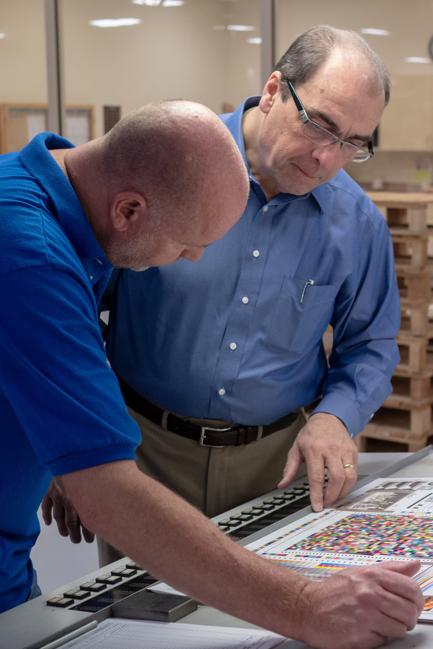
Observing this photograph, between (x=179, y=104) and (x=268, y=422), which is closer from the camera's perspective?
(x=179, y=104)

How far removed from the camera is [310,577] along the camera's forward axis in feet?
4.63

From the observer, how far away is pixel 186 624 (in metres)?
1.33

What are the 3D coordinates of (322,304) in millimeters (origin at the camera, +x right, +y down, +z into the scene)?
(233, -44, 2107)

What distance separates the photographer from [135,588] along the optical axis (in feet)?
4.80

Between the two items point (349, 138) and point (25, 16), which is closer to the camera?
point (349, 138)

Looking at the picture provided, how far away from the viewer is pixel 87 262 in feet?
4.68

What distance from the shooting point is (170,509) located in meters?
1.18

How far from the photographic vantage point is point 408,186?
5.66 m

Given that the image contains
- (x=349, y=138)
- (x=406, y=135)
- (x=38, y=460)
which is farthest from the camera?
(x=406, y=135)

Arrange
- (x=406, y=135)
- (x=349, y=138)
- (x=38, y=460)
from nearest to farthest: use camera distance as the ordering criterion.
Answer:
(x=38, y=460)
(x=349, y=138)
(x=406, y=135)

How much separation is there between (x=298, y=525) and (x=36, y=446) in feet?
2.28

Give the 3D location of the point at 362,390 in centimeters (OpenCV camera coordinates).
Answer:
(31, 14, 205)

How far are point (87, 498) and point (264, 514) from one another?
688mm

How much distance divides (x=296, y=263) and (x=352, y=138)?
29cm

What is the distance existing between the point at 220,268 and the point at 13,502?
32.1 inches

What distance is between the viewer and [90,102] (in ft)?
20.9

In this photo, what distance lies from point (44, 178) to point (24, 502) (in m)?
0.47

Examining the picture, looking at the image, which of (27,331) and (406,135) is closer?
(27,331)

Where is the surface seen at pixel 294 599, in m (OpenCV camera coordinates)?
(0.10, 0.34, 1.21)

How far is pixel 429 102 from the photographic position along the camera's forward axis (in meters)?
5.80

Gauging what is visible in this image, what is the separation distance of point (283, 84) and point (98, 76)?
451 centimetres

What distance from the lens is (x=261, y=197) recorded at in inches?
82.3
